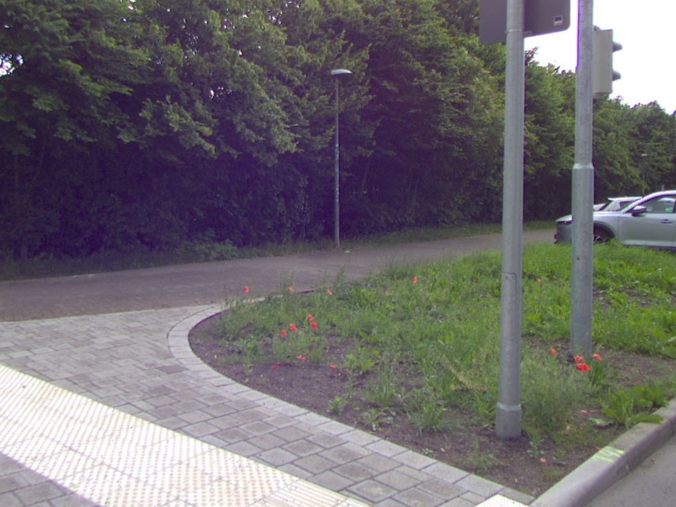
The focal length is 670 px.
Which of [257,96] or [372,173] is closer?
[257,96]

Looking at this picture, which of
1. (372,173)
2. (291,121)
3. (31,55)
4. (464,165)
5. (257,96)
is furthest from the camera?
(464,165)

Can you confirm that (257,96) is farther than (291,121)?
No

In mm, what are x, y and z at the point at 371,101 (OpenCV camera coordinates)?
(951, -4276, 19619)

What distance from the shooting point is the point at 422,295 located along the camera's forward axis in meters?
8.90

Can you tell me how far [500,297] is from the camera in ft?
29.8

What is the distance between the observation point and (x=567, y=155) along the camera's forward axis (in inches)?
1196

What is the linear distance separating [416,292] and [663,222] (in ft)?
30.6

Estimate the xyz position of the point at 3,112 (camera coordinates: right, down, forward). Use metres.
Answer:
(-4.88, -1.96, 9.11)

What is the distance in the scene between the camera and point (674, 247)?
46.4 feet

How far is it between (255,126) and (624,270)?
6643mm

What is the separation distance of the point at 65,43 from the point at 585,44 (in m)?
7.21

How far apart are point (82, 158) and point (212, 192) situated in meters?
3.68

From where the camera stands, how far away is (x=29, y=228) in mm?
11474

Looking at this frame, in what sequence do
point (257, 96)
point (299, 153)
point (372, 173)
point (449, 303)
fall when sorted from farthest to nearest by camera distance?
point (372, 173) → point (299, 153) → point (257, 96) → point (449, 303)

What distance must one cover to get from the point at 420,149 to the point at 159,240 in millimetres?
9154

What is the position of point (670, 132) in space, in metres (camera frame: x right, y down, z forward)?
(22.22, -8.01, 48.75)

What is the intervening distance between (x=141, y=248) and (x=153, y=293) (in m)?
4.58

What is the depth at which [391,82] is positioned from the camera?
56.9 feet

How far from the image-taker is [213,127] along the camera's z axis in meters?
11.5

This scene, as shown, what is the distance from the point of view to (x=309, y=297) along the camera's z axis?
8.03 m

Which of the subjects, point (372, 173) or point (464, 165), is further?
point (464, 165)

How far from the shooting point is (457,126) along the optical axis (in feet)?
60.6
